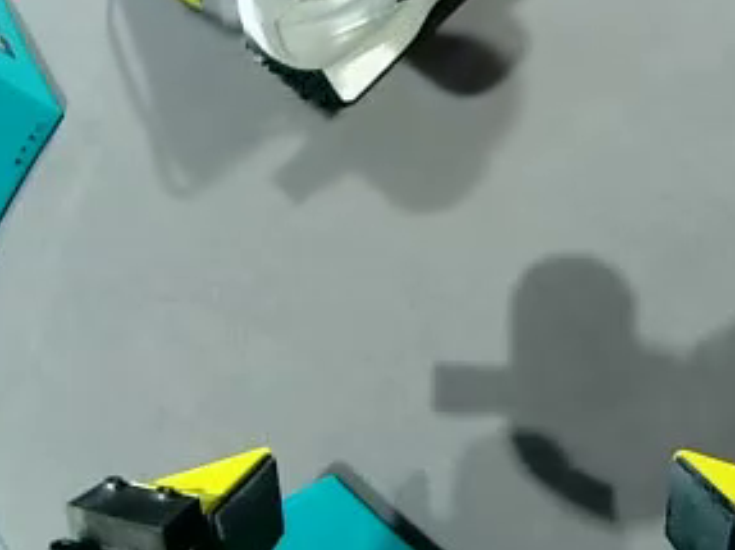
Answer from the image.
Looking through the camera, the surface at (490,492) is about 0.30 meters away.
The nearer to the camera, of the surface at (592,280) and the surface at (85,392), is the surface at (592,280).
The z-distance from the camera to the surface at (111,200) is 0.41 meters.
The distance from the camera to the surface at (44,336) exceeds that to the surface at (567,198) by 0.11 meters.
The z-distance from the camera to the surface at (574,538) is 0.28 meters.
